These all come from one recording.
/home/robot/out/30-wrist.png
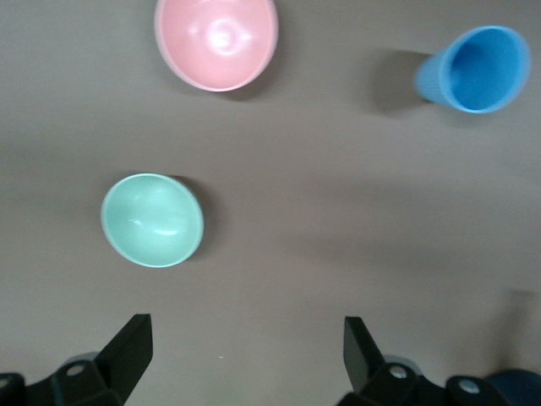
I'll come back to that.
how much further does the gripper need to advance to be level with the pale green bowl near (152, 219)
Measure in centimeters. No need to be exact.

33 cm

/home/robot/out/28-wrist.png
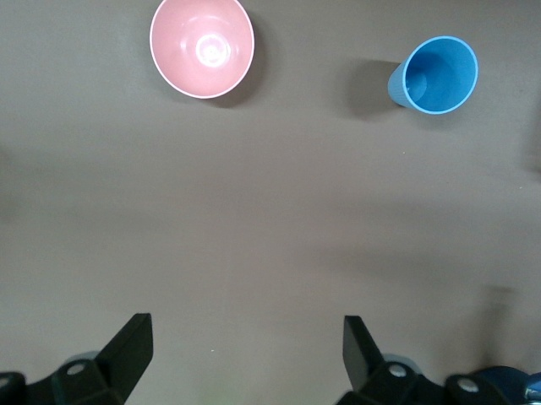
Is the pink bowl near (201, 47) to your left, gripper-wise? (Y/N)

Y

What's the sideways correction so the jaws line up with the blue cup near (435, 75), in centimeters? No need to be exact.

23 cm right

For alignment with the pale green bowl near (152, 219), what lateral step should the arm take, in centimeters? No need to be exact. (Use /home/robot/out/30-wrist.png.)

17 cm left

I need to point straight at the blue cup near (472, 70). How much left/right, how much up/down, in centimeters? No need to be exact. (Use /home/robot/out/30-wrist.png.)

26 cm right, 19 cm up

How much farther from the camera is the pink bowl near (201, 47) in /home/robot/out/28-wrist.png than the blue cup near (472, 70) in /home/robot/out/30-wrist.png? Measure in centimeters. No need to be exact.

6 cm

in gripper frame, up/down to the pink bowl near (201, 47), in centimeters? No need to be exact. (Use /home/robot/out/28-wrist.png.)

25 cm up

